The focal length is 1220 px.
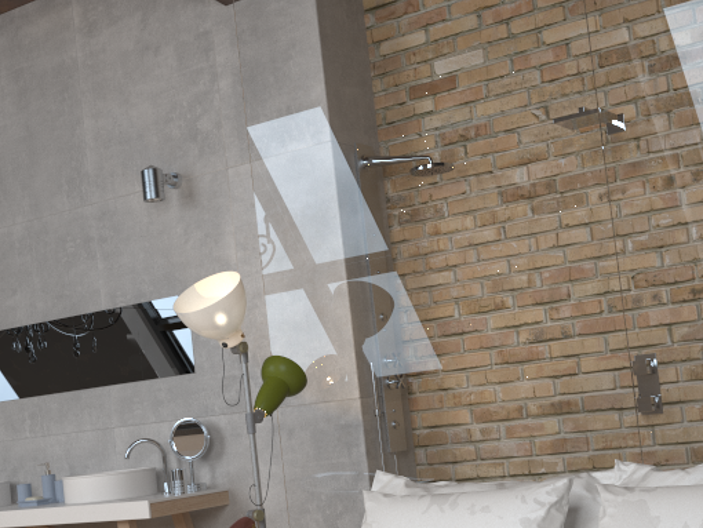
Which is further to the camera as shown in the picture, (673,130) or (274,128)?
(274,128)

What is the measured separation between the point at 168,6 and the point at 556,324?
278 cm

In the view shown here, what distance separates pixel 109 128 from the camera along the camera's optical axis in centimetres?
609

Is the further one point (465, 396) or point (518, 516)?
point (465, 396)

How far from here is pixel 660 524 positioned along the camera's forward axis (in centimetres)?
333

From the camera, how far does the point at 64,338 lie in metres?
6.18

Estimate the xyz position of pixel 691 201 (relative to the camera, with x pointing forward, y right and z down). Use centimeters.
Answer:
(392, 106, -19)

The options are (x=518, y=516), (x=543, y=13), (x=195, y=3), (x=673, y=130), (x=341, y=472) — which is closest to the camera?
(x=518, y=516)

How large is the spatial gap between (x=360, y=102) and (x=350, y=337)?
867 millimetres

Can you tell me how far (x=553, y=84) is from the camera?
4.18m

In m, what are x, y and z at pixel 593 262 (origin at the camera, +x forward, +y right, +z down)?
(4.07, 0.79, 0.00)

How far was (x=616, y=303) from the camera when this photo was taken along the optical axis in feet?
13.2

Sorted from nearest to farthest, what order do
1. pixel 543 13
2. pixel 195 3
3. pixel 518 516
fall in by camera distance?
1. pixel 518 516
2. pixel 543 13
3. pixel 195 3

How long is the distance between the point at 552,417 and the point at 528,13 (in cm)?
137

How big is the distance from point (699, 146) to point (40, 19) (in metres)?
3.76

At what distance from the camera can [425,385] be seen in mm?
4373

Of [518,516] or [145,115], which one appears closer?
[518,516]

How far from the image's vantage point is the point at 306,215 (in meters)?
4.68

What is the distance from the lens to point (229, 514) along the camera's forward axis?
5582mm

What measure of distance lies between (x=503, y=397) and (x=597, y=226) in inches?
26.0

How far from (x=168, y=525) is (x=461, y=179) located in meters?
2.45

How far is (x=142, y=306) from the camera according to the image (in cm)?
591

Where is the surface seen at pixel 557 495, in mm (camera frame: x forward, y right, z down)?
(3587, 605, 681)
